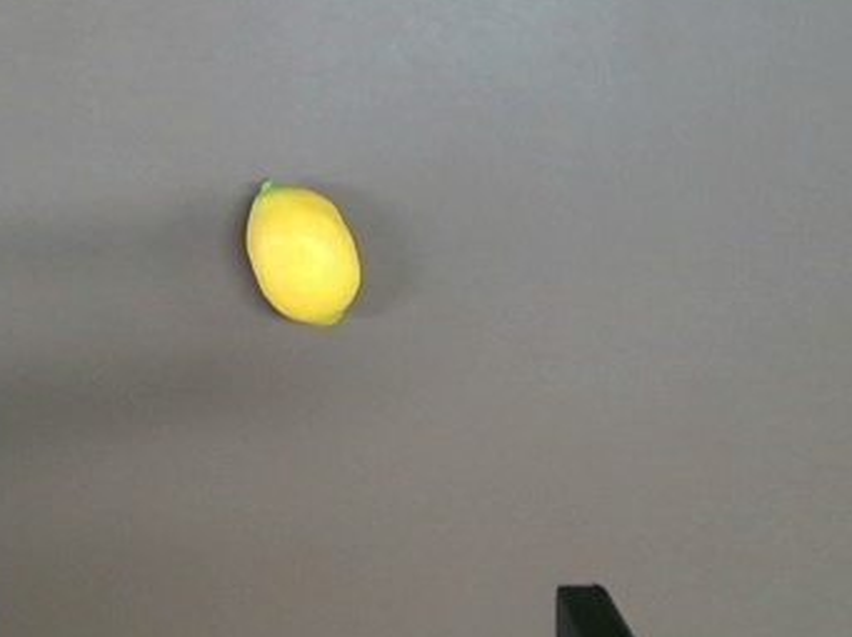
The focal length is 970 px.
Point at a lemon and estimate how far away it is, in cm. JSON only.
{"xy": [301, 243], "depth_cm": 55.2}
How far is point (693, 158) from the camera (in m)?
0.595
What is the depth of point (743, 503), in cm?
63.8
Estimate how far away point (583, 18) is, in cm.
57.9
